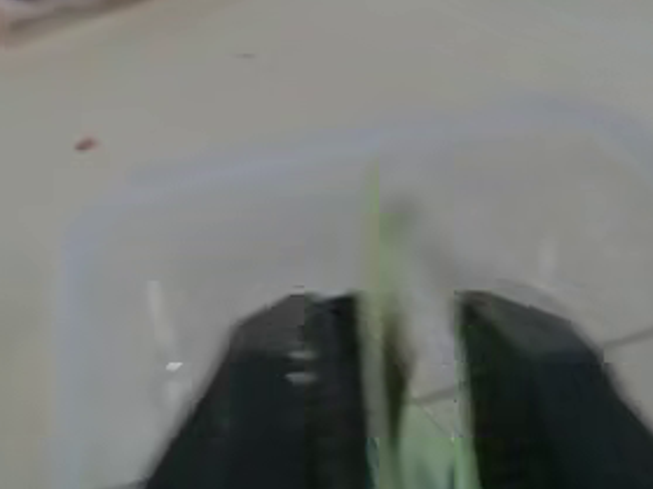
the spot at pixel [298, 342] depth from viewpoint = 3.2 inches
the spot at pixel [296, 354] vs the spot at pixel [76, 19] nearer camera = the spot at pixel [296, 354]
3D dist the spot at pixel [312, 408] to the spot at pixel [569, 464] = 0.8 inches
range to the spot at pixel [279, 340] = 3.2 inches
